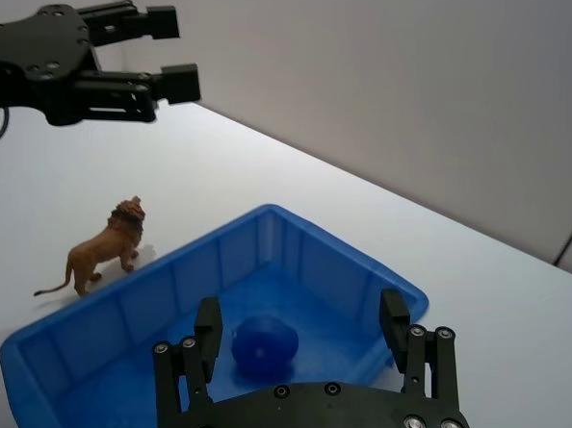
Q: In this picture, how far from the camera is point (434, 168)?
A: 19.6 inches
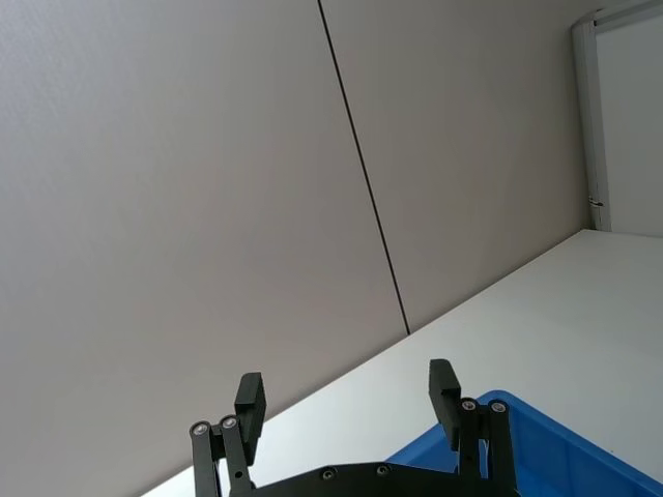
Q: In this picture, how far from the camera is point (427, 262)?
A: 24.2 inches
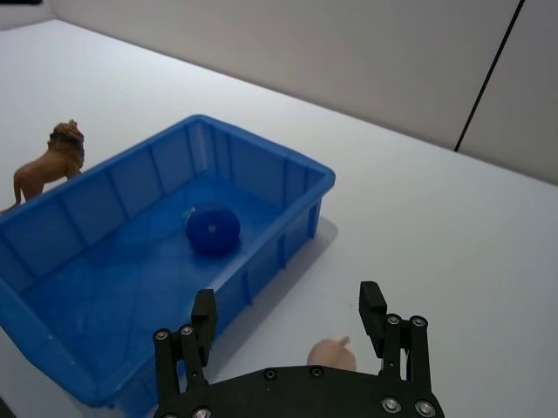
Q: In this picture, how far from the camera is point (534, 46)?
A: 14.2 inches
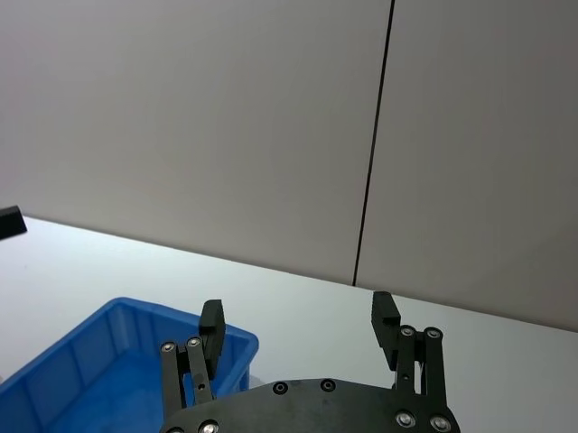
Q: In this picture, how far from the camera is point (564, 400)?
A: 15.0 inches
